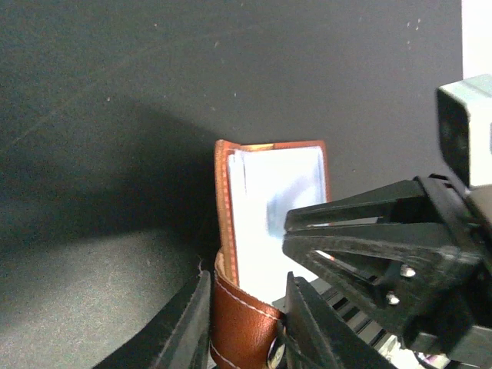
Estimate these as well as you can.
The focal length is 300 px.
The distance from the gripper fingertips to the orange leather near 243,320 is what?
roughly 1.0 cm

